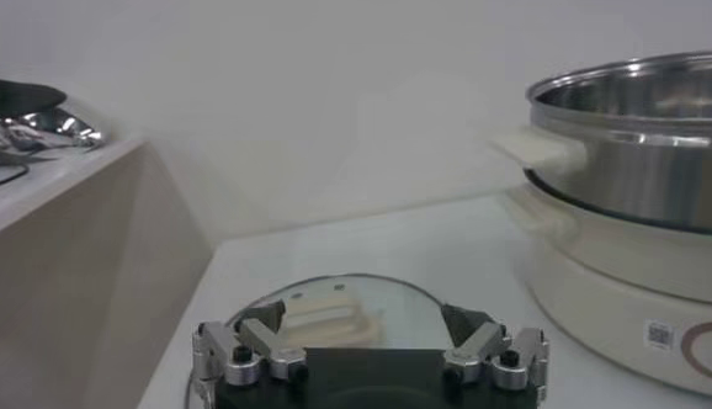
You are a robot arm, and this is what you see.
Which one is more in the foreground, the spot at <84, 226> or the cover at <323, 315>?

The cover at <323, 315>.

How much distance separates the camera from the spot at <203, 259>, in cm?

It's 72.7 cm away.

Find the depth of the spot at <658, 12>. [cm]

That's 61.7 cm.

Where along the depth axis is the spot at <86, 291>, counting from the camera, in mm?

Estimated at 736 mm.

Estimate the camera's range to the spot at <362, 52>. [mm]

614 mm.

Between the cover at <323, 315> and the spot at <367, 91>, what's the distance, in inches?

About 14.7 in apart.

